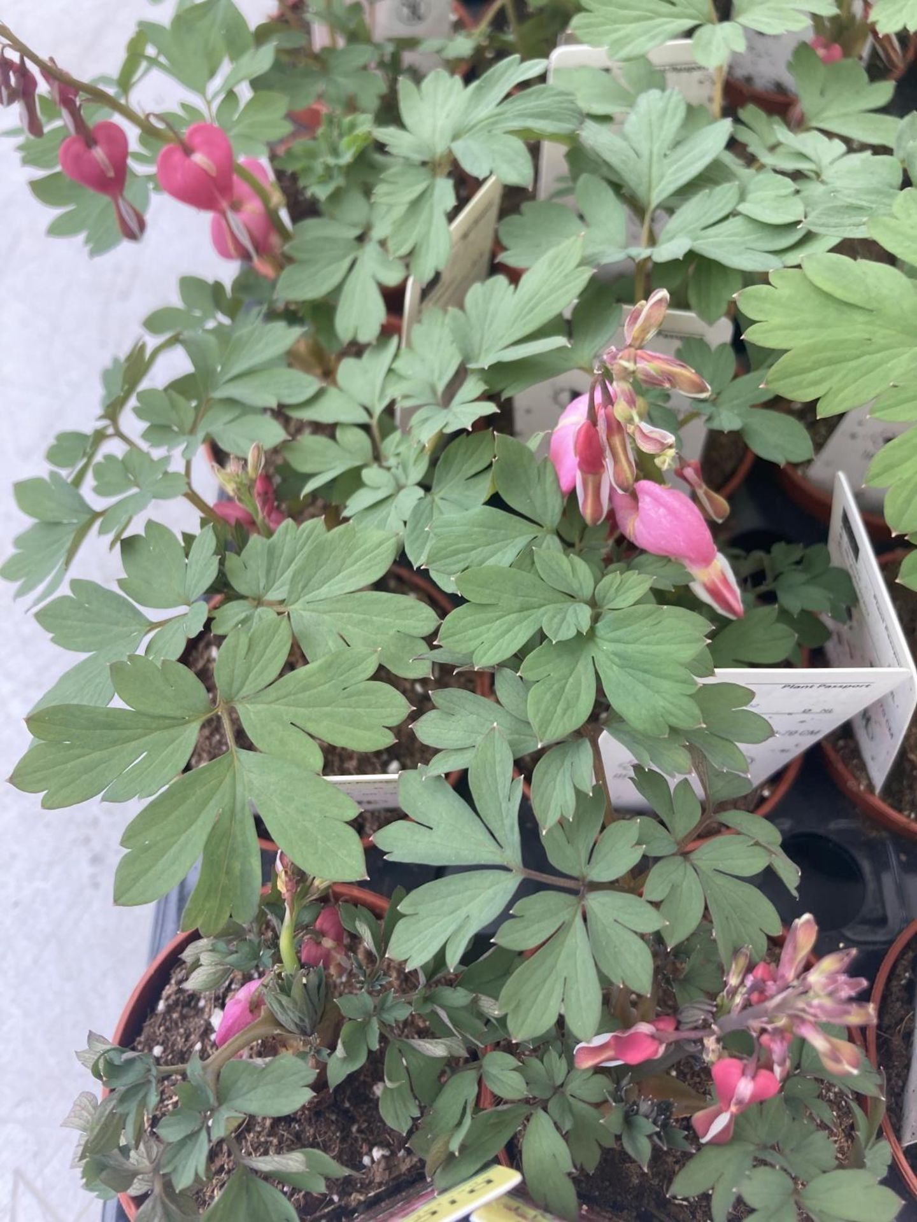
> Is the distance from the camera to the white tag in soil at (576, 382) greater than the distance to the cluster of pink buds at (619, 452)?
yes
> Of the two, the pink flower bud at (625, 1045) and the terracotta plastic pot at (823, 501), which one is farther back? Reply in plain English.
The farther one is the terracotta plastic pot.
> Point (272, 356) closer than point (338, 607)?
no
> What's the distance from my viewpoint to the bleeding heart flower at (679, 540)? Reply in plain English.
Looks like 0.314 m.
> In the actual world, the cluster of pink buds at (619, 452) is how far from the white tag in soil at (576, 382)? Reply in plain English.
About 0.098 m, straight-line.
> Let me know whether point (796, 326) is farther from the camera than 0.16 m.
yes
